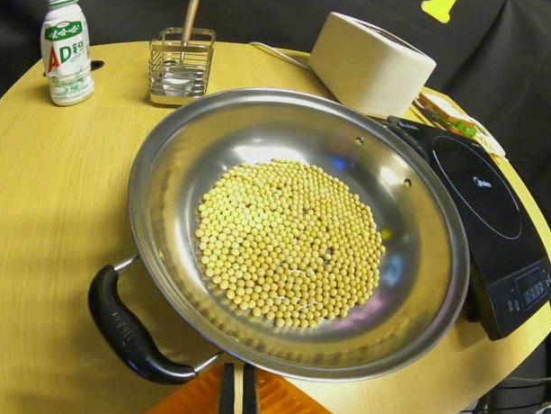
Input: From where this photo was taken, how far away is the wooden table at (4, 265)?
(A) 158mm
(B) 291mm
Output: (A) 158mm
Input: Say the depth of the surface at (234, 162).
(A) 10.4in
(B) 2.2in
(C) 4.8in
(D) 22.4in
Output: (A) 10.4in
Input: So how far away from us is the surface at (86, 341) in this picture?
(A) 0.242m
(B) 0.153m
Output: (B) 0.153m
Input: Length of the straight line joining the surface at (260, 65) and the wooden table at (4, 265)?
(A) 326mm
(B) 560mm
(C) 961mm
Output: (B) 560mm
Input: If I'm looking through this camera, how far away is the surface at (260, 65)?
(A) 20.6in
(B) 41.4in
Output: (A) 20.6in
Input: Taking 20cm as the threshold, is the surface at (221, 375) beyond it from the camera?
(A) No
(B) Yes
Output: (A) No
